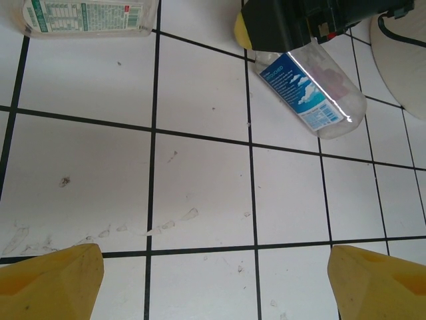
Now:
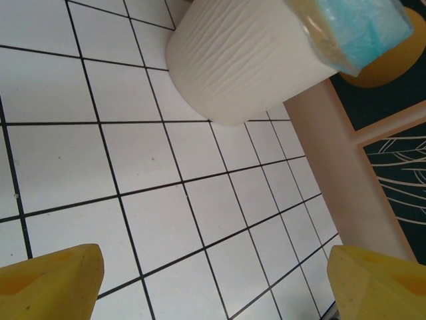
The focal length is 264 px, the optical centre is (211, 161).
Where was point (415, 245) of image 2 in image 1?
out of view
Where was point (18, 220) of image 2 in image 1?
[248, 146]
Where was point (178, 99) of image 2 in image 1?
[376, 77]
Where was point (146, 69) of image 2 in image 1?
[352, 38]
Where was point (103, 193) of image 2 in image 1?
[309, 147]
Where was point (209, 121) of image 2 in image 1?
[402, 108]
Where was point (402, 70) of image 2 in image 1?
out of view
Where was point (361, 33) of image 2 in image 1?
out of view
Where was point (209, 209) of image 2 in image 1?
[394, 199]
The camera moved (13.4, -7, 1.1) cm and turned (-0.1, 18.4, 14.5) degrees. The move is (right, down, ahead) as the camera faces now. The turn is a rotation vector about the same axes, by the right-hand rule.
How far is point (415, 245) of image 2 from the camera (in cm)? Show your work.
In image 1: out of view, so can't triangulate
Depth: about 57.6 cm
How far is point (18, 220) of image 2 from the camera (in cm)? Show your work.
In image 1: (248, 146)
Lens distortion: small
Without the rotation = (248, 146) rotated by (0.1, -18.4, -14.5) degrees = (158, 147)
Disparity in x = 158 - 18 = 140 px
Pixels from centre = 158 - 211 = -53 px
Depth = (focal length * move right - pixels from centre * move ahead) / disparity = (264 * 13.4 - (-53) * 1.1) / 140 = (3537.6 - (-58.3)) / 140 = 3595.9 / 140 = 25.7 cm
